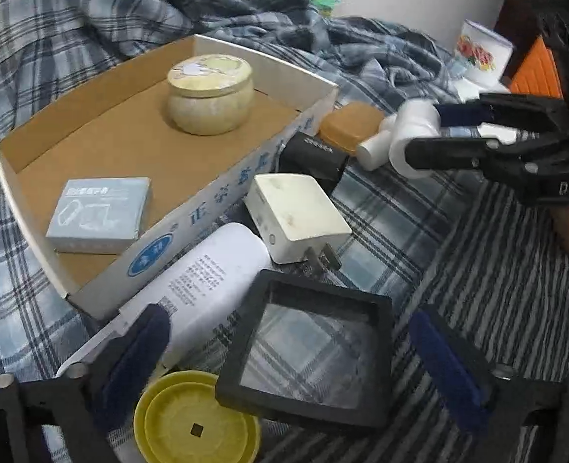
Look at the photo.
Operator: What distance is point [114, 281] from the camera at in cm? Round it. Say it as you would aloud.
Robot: thirteen centimetres
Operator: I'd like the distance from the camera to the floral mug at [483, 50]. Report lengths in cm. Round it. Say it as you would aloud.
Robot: thirty-five centimetres
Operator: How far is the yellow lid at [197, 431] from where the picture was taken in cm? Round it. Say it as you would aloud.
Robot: eleven centimetres
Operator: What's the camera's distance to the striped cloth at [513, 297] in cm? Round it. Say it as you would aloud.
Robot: fifteen centimetres
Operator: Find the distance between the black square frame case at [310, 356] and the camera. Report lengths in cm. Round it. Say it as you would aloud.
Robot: fourteen centimetres
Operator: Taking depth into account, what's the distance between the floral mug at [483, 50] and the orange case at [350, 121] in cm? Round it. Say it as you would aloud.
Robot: thirty-six centimetres
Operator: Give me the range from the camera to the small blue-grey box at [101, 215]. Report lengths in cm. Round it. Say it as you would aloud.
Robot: fifteen centimetres
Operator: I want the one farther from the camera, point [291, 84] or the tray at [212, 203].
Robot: point [291, 84]
